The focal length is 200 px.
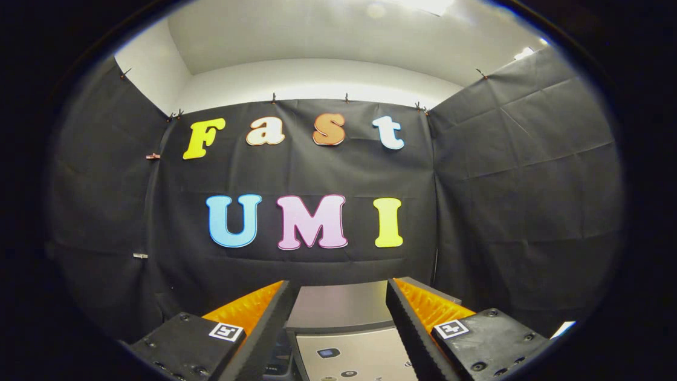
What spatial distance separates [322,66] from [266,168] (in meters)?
1.574

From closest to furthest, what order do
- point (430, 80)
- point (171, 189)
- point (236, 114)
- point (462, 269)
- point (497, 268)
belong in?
point (497, 268)
point (462, 269)
point (171, 189)
point (236, 114)
point (430, 80)

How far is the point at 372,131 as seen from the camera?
1225 mm

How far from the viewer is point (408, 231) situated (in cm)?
104.9

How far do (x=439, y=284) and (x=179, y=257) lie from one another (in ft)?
5.052

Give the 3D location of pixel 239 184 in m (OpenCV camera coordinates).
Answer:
(-0.557, -0.049, 1.015)

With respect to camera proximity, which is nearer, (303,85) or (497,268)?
(497,268)

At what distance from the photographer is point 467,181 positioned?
91.6 cm

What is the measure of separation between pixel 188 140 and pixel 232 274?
1.078m

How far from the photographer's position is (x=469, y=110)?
914mm

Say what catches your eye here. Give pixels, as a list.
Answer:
- washer (346, 356)
- booth wall (527, 178)

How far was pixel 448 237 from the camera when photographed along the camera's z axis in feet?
3.186

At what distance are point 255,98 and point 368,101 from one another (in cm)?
87.0

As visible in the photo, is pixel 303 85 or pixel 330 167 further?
pixel 303 85

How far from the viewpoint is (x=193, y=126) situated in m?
1.109

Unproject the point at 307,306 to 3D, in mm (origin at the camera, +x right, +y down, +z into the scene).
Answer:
(-81, 337, 421)

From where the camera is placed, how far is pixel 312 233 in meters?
0.990

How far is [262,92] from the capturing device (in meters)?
1.469
